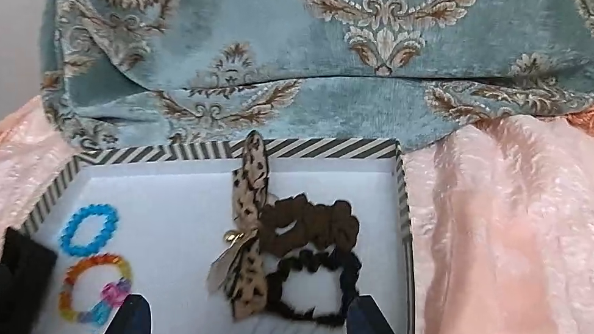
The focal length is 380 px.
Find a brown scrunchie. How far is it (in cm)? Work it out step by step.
Pixel: (322, 227)
Endpoints: (260, 228), (357, 219)
Apparent size = sqrt((357 - 260)^2 + (228 - 219)^2) = 97 px
Actual size: about 7.2 cm
Distance = focal length * actual size / apparent size = 380 * 7.2 / 97 = 28.2 cm
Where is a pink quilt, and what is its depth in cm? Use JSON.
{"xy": [560, 268], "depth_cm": 20.3}
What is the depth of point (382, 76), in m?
0.36
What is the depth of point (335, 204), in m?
0.28
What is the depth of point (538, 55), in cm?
27.9
